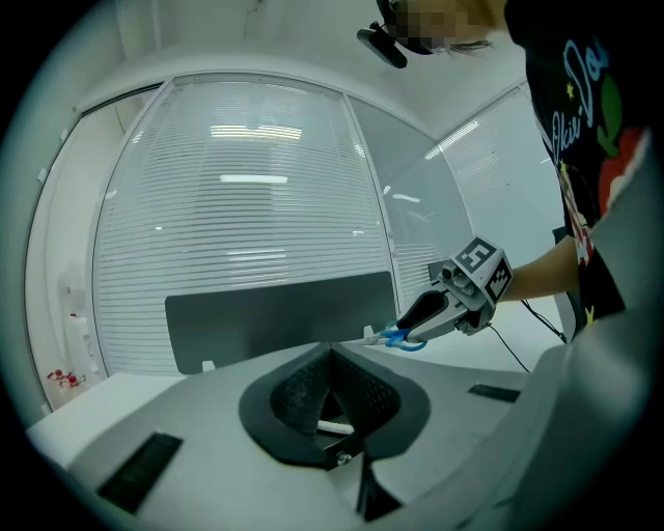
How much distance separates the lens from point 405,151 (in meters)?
0.955

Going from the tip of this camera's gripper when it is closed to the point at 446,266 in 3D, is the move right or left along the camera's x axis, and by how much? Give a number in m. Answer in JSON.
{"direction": "right", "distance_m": 0.182}

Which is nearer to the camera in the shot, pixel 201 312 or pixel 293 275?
pixel 201 312

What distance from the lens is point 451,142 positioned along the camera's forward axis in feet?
3.858

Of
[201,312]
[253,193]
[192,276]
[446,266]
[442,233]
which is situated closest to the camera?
[446,266]

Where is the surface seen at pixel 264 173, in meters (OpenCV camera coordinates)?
(-0.258, -0.350, 0.540)

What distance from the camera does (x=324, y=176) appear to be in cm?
64.3

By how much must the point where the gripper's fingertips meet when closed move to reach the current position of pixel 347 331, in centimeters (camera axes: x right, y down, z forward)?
(5.2, 18.7, 40.8)

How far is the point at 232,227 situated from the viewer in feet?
1.538

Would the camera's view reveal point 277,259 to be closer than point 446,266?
No

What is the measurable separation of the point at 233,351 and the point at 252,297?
168 mm

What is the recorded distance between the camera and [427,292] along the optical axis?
0.243m

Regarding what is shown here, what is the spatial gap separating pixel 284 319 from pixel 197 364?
0.295 m

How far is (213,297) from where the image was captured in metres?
0.370

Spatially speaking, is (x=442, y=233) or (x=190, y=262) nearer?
(x=190, y=262)

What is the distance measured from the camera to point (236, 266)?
0.457 meters

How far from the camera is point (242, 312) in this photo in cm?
39.7

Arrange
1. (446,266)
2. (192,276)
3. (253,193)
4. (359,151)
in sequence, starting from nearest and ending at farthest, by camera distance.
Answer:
(446,266), (192,276), (253,193), (359,151)

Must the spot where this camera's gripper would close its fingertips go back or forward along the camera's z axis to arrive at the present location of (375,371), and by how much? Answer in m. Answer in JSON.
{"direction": "back", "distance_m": 0.050}

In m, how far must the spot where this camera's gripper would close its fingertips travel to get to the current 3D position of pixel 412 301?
0.199

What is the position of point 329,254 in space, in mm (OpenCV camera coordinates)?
(-1, -31, 590)

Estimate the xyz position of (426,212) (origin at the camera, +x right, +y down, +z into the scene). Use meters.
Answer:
(0.632, -0.330, 0.899)

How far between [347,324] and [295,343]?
18.7 cm

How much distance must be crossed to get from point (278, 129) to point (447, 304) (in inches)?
36.02

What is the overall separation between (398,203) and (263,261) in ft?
2.431

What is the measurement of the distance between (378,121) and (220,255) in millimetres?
1348

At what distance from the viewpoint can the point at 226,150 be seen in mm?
488
